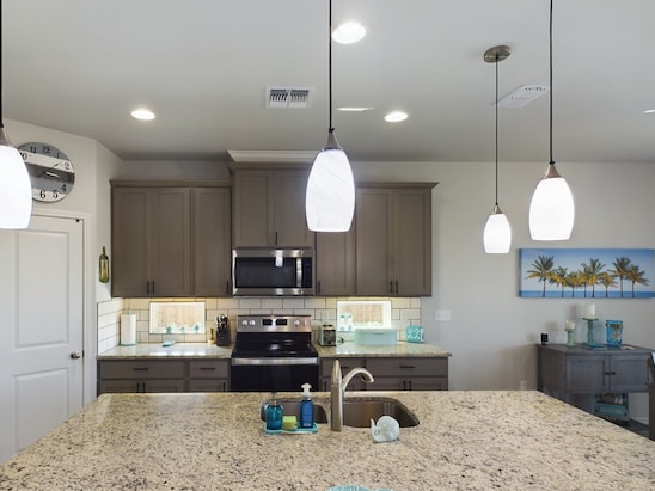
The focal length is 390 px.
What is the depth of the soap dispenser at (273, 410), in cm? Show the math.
Edge pixels: (273, 393), (273, 431)
Physical size ≈ 15.7 cm
Size in the image = 431 - 393 = 38 px
Depth = focal length · physical size / size in the image = 390 · 15.7 / 38 = 161.1 cm
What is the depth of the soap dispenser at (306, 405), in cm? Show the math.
Edge pixels: (305, 383), (307, 429)
Physical size ≈ 19.4 cm
Size in the image = √((307 - 305)² + (429 - 383)²) = 46 px
Depth = focal length · physical size / size in the image = 390 · 19.4 / 46 = 164.5 cm
